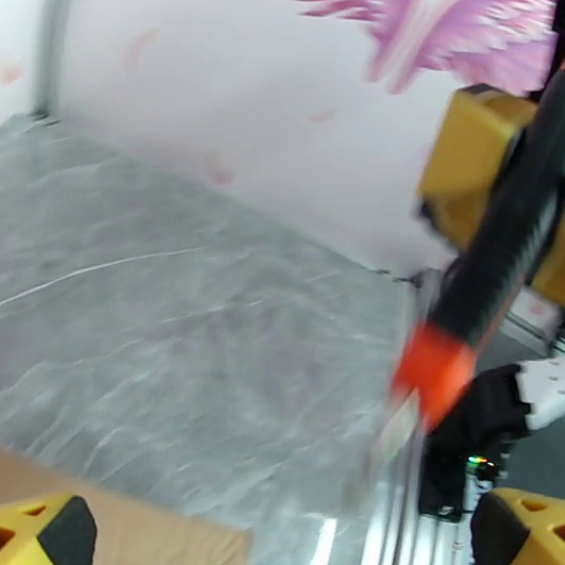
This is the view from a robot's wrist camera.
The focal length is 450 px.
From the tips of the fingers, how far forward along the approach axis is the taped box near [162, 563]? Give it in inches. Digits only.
2

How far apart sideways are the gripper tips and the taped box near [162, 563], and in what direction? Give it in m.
left: 0.07

